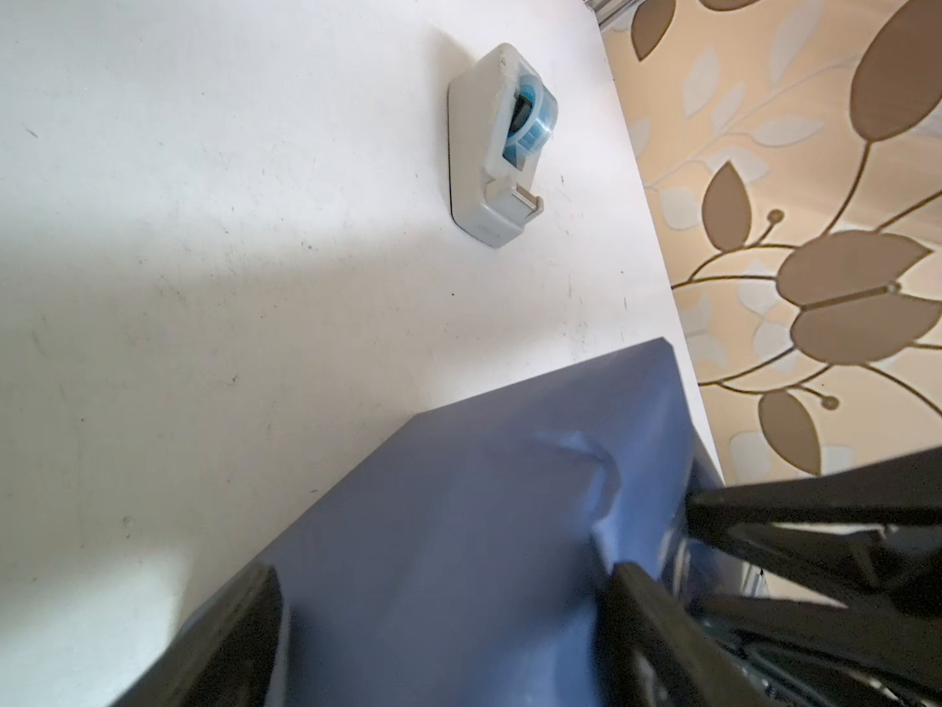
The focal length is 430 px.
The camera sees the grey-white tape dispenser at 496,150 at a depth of 27.6cm.
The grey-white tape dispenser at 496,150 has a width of 6.4cm.
